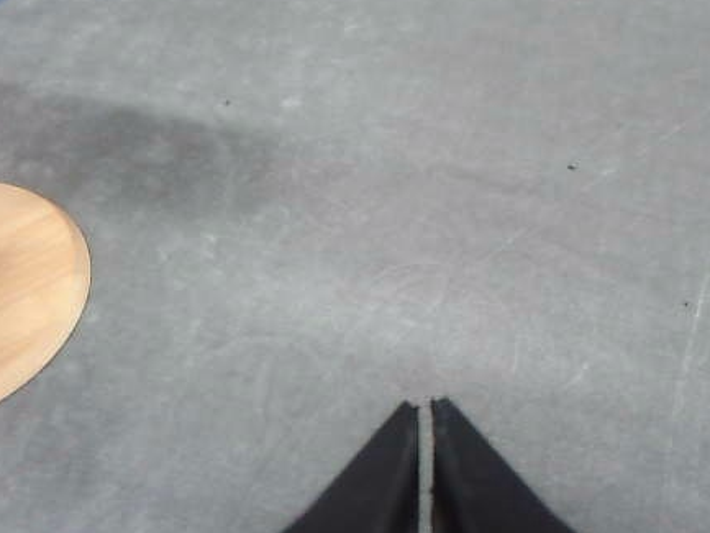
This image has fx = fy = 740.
> Okay, the surface at (684, 130) versus the surface at (514, 317): which one's closer to the camera?
surface at (514, 317)
> From this vantage point, how far off is the surface at (440, 428) in centimetres? Round it. Leave out the unit.
12
> Which is farther from the spot the photo was taken from, the surface at (31, 228) or the surface at (56, 46)?
surface at (56, 46)
> Which has the larger depth value, the surface at (338, 289) or the surface at (620, 471)?
surface at (338, 289)
> The surface at (514, 317) and the surface at (338, 289): distance in centimetres? Round it. Leave out the unit.
10
